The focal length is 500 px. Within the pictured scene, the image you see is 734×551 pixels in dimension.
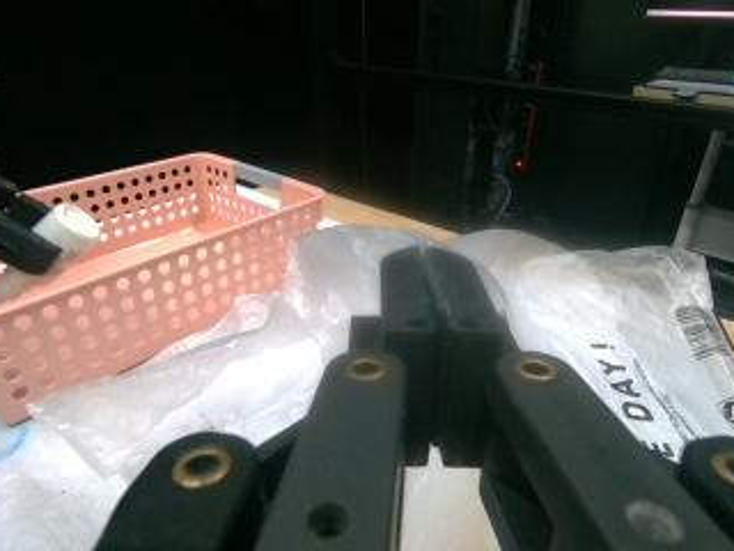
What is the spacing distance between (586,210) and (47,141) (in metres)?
1.818

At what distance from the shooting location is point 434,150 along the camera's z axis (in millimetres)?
1674

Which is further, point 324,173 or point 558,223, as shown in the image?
point 558,223

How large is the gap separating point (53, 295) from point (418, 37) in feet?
4.528

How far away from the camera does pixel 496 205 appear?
2.065 m

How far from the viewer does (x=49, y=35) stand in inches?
39.22

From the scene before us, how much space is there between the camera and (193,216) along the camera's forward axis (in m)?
0.584

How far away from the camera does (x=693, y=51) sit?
167.2 cm

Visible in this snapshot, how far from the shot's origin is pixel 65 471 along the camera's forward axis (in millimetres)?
287

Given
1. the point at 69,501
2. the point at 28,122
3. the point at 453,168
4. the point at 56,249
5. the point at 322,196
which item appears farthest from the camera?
the point at 453,168

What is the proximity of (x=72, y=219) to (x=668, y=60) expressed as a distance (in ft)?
6.666

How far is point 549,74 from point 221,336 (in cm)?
204.7

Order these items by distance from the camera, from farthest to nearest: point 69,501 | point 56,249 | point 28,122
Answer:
point 28,122 > point 56,249 > point 69,501

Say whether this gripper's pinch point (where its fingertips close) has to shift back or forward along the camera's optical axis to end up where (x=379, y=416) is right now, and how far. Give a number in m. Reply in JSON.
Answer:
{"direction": "back", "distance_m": 0.048}

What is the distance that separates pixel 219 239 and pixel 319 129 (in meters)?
1.328

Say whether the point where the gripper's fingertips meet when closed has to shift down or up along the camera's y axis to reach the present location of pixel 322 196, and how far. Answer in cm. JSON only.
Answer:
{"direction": "up", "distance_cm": 7.8}

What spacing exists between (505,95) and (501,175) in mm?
964

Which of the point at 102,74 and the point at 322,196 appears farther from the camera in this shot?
the point at 102,74

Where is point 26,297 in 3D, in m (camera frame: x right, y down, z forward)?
(-0.300, 0.019, 0.446)

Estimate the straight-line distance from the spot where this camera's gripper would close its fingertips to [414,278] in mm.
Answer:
7

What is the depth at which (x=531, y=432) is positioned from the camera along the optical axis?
0.062 m

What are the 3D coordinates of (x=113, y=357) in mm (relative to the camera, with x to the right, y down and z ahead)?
(-177, 57, 353)

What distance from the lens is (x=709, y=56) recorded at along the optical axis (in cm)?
164.1

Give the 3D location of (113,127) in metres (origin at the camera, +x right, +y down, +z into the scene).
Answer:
(-0.574, -0.336, 1.143)

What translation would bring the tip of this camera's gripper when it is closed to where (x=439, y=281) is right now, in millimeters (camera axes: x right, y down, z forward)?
(3, -5, -8)

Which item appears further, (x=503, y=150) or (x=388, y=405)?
(x=503, y=150)

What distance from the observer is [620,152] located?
181.8cm
